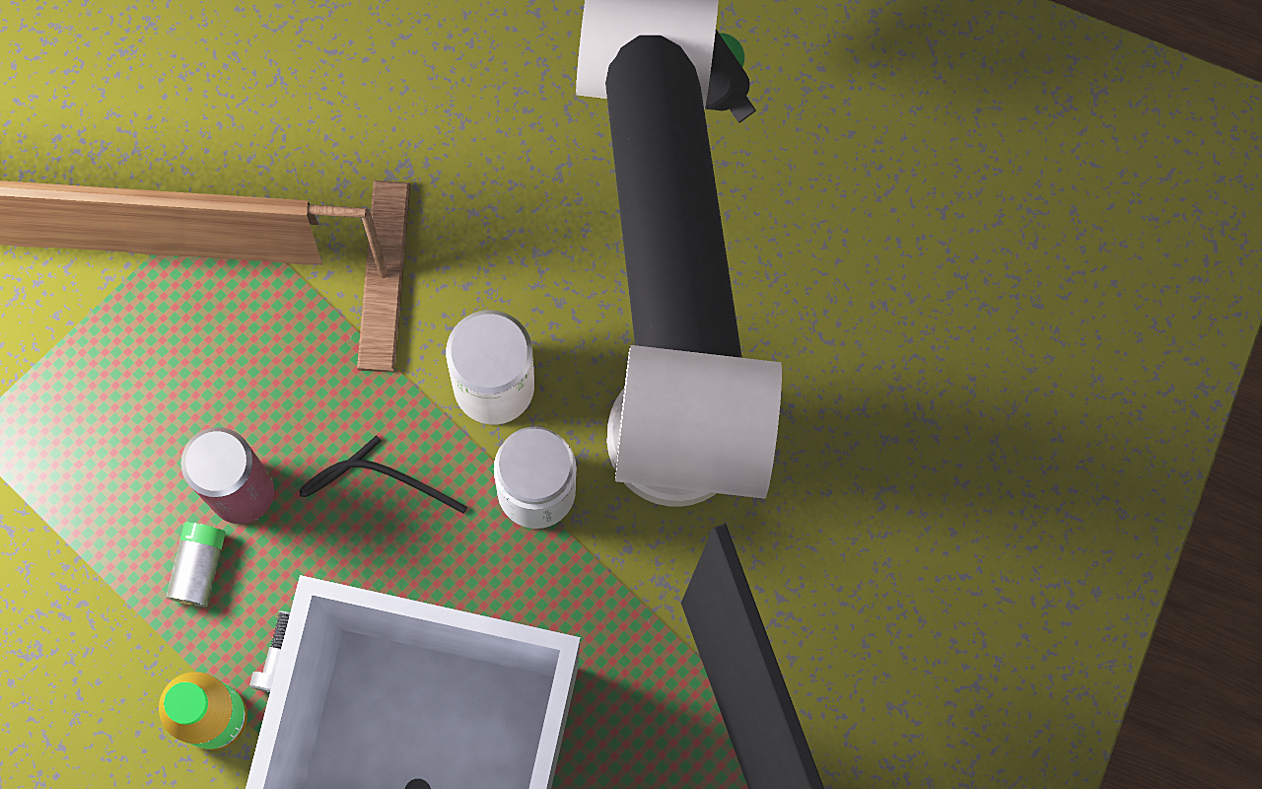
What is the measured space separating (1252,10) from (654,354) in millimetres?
1684

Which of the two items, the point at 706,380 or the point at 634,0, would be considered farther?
the point at 634,0

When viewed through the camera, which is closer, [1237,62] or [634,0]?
[634,0]

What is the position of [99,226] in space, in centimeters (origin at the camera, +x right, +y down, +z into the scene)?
(-40.7, -12.9, 166.1)

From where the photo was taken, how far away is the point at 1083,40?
1.854 metres

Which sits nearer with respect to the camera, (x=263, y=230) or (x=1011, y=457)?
(x=263, y=230)

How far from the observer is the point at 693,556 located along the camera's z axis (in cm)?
174.7

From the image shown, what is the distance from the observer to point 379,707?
1709 millimetres

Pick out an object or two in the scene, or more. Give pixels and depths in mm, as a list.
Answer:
- jar (535, 477): 1635 mm

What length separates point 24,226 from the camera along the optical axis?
5.478ft

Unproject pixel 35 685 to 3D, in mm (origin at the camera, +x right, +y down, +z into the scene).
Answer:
(-469, 229, 1709)

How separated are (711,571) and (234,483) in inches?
17.29

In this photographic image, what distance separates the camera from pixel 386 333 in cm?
176.6

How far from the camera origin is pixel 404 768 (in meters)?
1.699

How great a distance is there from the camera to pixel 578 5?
1.848 metres

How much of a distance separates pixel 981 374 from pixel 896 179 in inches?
7.06

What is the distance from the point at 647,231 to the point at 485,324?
30.0 cm

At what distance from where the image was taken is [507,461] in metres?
1.637
